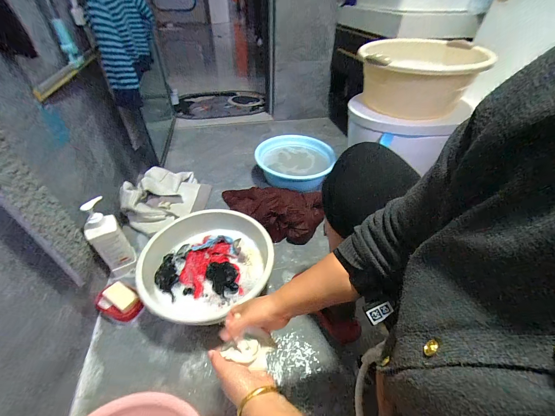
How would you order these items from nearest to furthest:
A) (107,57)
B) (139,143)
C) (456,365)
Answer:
(456,365) < (107,57) < (139,143)

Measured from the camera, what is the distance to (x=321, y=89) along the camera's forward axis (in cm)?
168.8

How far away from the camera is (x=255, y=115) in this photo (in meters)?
1.876

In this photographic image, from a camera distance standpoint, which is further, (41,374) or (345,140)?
(345,140)

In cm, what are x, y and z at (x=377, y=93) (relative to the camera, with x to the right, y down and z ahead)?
(32.0, -36.8, 79.0)

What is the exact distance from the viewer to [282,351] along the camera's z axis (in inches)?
26.38

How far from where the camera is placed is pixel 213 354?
15.63 inches

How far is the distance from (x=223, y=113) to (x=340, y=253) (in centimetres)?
177.6

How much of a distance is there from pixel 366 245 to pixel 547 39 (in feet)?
3.547

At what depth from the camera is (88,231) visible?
0.714m

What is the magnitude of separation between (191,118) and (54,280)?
1477 mm

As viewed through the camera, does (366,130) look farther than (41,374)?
Yes

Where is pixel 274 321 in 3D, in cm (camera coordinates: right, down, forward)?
(-0.6, 19.2, 41.7)

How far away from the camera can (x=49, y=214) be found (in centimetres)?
53.3

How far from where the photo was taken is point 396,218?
33.1 centimetres

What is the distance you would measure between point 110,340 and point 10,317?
0.271 m

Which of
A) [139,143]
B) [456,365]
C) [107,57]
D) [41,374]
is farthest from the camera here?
[139,143]

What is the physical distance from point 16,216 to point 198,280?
44.3 centimetres

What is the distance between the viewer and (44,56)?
2.307 ft

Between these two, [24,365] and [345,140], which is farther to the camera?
[345,140]

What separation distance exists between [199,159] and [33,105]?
0.791 m

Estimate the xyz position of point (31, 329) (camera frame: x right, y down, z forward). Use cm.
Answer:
(-51.6, 25.5, 51.6)

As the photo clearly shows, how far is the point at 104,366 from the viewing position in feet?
2.141
